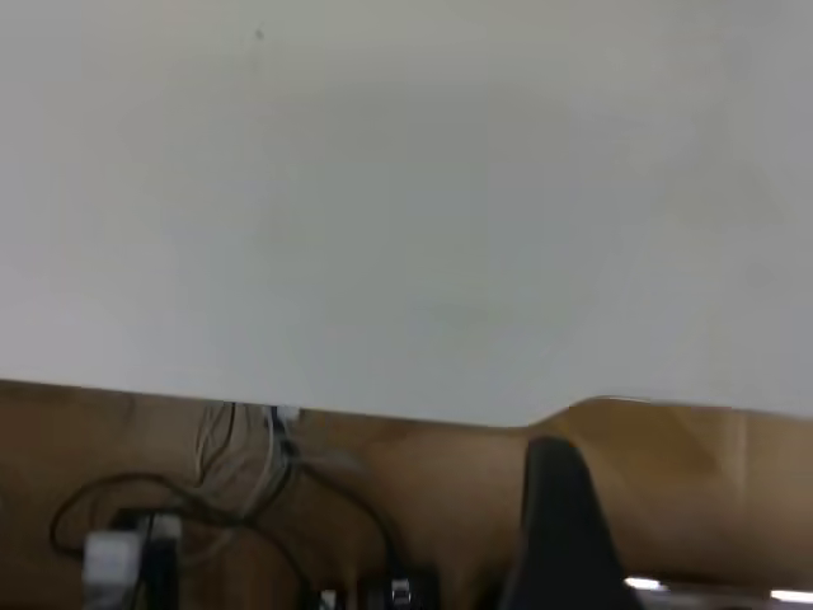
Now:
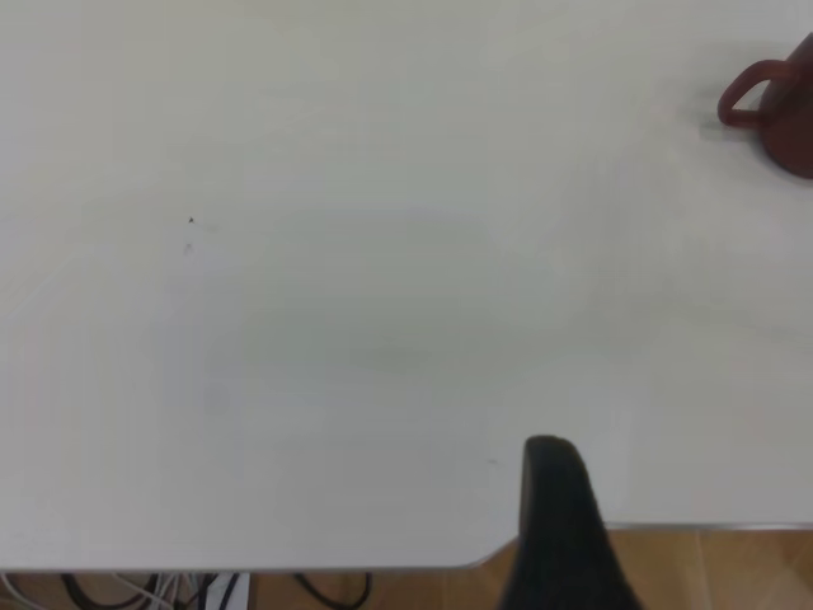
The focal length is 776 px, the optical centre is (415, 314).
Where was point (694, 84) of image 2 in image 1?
out of view
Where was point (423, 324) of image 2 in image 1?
[501, 176]
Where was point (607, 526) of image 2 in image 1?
[668, 404]
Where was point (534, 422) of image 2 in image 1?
[607, 292]
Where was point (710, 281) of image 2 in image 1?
out of view
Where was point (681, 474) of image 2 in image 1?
[755, 359]
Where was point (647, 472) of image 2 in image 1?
[719, 354]
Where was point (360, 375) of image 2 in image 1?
[429, 227]
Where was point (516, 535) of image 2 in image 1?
[573, 404]
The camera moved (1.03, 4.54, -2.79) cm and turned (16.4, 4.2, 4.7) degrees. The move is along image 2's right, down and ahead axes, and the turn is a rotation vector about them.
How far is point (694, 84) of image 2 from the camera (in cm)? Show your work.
Same point in image 1: out of view, so can't triangulate
Depth by eye ≈ 60.8 cm
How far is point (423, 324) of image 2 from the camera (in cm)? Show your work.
Same point in image 1: (501, 176)
Lens distortion: small
Corrected for the turn = (501, 176) rotated by (-16.4, -4.2, -4.7) degrees = (441, 396)
Parallax in y = 396 - 324 = 72 px
Pixels from centre = 396 - 314 = 82 px
Depth = (focal length · move down - pixels from centre · move ahead) / parallax = (776 · 4.54 - 82 · (-2.79)) / 72 = (3523.04 - (-228.78)) / 72 = 3751.82 / 72 = 52.1 cm
